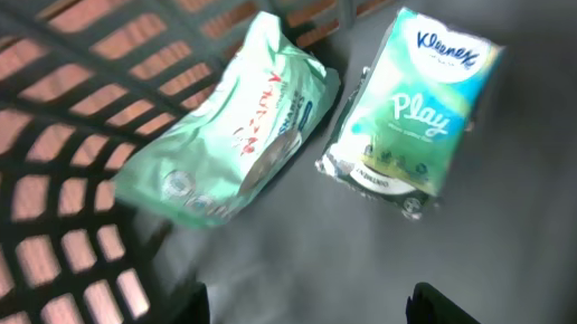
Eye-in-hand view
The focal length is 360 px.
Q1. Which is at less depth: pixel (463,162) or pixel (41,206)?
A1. Pixel (41,206).

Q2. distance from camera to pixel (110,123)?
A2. 19.0 cm.

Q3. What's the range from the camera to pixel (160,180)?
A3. 17.2 cm.

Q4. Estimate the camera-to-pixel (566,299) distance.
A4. 19.2 cm.

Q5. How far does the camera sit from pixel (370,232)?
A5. 21.4 cm.

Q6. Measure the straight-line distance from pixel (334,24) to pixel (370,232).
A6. 12.1 cm.

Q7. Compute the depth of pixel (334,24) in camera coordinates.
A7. 20.0 cm.

